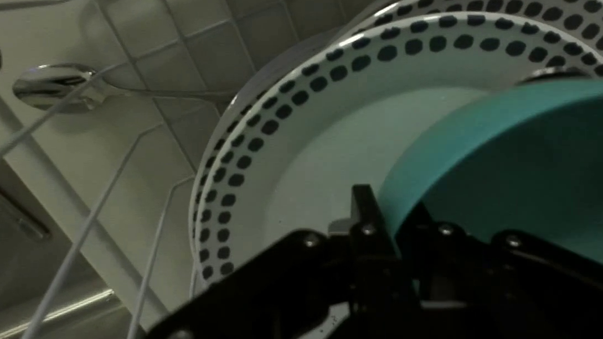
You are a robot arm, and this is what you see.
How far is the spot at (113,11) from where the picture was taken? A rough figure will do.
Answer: 25 cm
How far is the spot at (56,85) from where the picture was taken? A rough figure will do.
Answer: 24 cm
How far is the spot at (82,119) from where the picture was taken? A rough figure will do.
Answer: 27 cm
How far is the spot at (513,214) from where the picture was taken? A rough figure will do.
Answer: 21 cm
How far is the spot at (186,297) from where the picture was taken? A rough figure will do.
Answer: 35 cm
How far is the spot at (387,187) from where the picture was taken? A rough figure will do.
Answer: 17 cm
